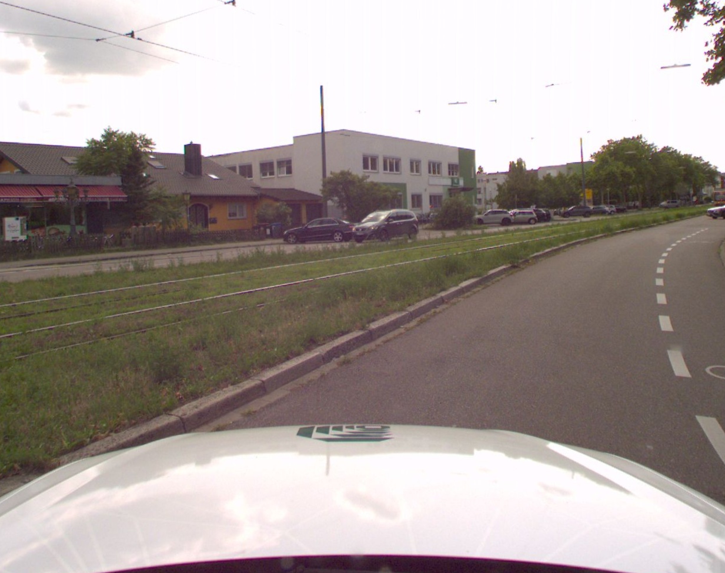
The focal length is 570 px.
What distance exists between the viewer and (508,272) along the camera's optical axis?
12529mm

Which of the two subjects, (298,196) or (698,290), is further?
(298,196)

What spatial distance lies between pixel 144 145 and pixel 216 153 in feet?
90.8

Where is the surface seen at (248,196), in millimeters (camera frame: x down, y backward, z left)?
(-7199, -45182, 9348)

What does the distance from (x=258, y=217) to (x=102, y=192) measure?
11791 millimetres

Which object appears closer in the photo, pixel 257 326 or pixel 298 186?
pixel 257 326

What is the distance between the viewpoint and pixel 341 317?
23.4ft

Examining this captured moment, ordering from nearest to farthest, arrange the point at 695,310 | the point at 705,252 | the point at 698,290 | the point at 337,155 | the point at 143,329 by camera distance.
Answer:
the point at 143,329, the point at 695,310, the point at 698,290, the point at 705,252, the point at 337,155

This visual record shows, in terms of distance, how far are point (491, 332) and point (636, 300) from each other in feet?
11.0

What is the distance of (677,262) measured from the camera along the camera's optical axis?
14147 millimetres

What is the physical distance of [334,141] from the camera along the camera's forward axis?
52622mm

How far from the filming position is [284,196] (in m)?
46.3

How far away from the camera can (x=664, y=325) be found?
737 centimetres

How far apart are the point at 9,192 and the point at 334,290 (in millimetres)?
25593

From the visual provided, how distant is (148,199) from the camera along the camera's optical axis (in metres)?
33.4

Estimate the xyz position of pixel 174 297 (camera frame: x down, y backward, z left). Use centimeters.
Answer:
(20, -1078, 358)

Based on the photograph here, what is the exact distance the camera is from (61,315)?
9109 millimetres

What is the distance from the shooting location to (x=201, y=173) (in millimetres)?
45868

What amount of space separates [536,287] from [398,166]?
51.5 metres

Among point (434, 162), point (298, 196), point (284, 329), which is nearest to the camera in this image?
point (284, 329)

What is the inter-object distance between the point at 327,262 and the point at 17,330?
10032 mm

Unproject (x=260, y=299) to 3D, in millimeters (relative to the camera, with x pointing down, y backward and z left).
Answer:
(206, -9870, 1795)

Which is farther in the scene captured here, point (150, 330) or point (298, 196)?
point (298, 196)
